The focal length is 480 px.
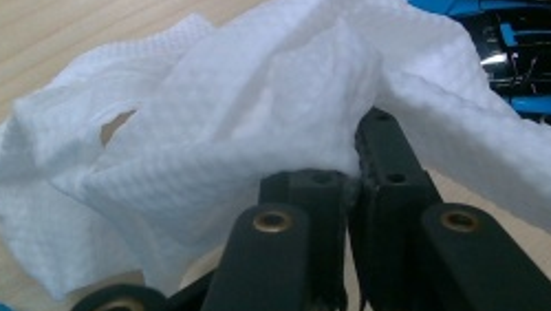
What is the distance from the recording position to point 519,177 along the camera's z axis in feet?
0.305

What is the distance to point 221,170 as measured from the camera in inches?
3.88

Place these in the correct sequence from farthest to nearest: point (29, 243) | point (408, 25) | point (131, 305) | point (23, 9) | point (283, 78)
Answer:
point (23, 9) → point (29, 243) → point (408, 25) → point (283, 78) → point (131, 305)

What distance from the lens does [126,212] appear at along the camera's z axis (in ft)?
0.408

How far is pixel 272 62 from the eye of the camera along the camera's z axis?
0.112 m

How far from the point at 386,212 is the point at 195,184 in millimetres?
44

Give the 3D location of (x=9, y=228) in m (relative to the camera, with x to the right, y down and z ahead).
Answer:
(-0.092, 0.025, 0.172)

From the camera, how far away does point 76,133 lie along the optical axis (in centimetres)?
14.5

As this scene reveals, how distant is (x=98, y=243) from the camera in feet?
0.533

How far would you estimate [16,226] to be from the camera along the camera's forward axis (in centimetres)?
17.1

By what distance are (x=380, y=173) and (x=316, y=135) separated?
1.8 cm

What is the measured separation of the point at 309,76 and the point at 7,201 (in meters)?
0.126

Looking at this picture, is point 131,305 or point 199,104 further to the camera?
point 199,104

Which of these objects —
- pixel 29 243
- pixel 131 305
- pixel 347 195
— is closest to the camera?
pixel 131 305

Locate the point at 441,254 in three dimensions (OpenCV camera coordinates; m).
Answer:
(0.022, 0.013, 0.063)

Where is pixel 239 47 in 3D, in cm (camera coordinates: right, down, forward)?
(-0.9, -2.6, 11.3)

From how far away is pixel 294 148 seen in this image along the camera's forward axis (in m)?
0.091

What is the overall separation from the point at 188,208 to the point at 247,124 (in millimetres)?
25

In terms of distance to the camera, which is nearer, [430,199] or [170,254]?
[430,199]

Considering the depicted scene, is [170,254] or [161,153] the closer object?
[161,153]

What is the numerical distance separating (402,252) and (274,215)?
2.2 cm

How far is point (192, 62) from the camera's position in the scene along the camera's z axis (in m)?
0.113

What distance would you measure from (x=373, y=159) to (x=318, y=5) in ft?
0.183
